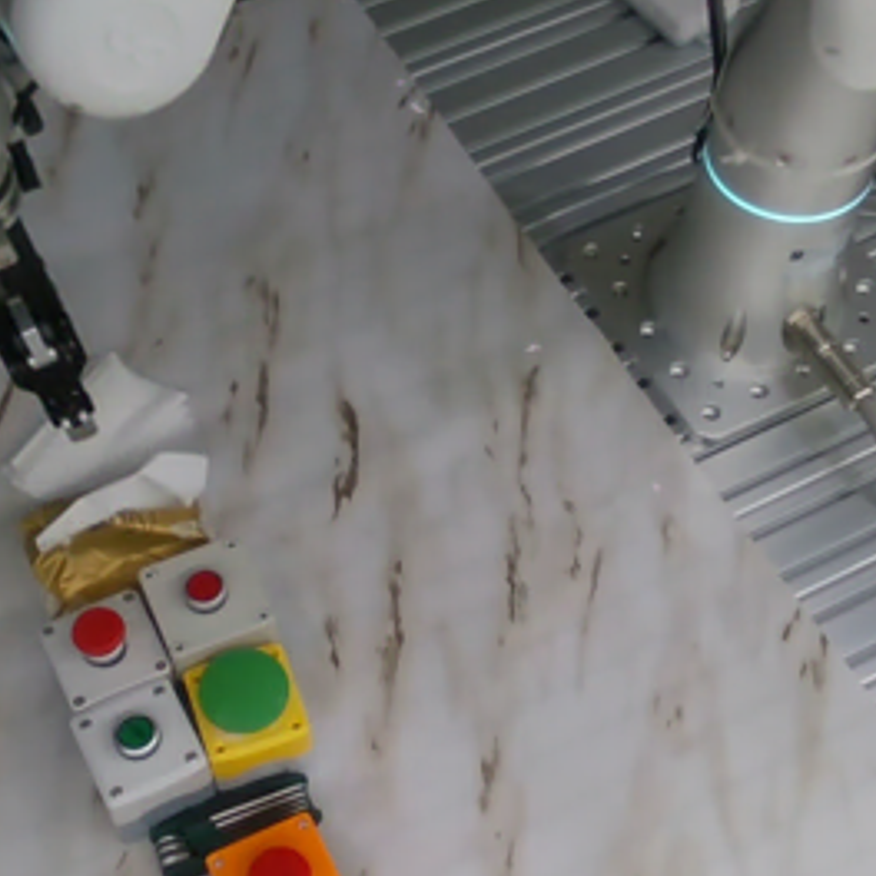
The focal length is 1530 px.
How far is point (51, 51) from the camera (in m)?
0.690
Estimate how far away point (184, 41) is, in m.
0.712
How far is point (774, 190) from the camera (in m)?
1.069
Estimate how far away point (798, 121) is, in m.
1.012
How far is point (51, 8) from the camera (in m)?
0.676
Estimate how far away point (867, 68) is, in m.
0.967
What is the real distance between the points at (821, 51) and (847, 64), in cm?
2.0
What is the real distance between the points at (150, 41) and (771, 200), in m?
0.531
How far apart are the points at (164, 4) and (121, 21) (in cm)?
2.1
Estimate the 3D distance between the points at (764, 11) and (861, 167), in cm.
14.1
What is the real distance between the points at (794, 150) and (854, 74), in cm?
7.4
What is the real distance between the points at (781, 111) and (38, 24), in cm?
53.2
